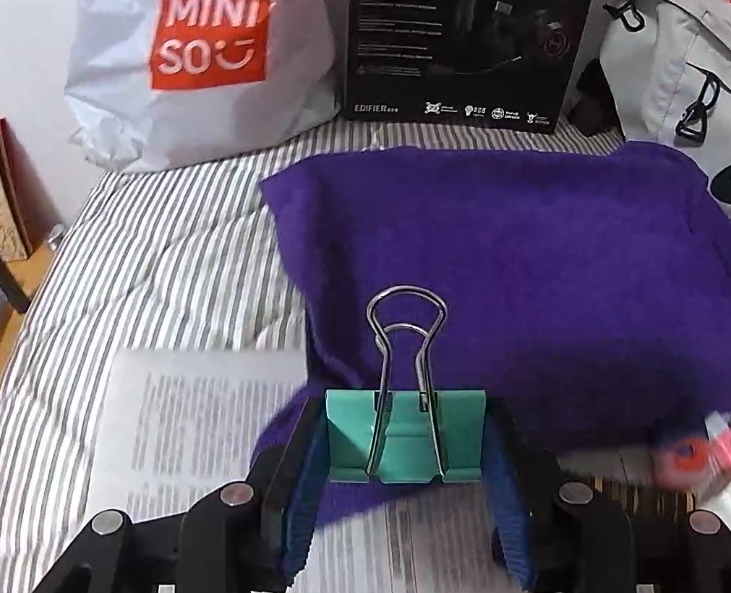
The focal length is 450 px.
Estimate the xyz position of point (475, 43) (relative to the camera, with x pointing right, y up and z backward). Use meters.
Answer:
(0.091, 0.219, -0.330)

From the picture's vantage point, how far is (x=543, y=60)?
13.31 inches

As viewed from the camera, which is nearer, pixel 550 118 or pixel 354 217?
pixel 354 217

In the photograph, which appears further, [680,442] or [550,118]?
[550,118]

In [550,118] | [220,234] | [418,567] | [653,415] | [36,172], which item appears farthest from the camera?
[36,172]

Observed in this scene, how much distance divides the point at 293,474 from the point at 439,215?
244 mm

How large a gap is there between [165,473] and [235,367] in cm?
6.8

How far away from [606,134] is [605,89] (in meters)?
0.053

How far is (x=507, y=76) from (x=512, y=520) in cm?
38.4

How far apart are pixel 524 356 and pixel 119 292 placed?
9.99 inches

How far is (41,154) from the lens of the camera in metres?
0.488

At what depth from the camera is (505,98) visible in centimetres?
37.1

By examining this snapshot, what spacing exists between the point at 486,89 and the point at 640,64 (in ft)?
0.522

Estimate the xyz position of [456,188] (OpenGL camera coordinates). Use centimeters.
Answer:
(6.4, 7.6, -30.3)

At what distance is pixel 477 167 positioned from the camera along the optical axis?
30.0 centimetres

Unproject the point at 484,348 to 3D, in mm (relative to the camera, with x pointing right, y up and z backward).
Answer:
(64, -28, -231)

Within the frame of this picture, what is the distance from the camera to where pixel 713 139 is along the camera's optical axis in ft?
0.932

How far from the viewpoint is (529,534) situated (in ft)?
0.213

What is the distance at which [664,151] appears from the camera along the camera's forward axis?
31.3cm

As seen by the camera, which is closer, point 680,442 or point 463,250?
point 680,442

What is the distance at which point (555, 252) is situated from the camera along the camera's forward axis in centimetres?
28.0

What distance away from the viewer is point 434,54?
341mm

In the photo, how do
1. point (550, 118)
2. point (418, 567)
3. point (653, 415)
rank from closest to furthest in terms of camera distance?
point (418, 567)
point (653, 415)
point (550, 118)
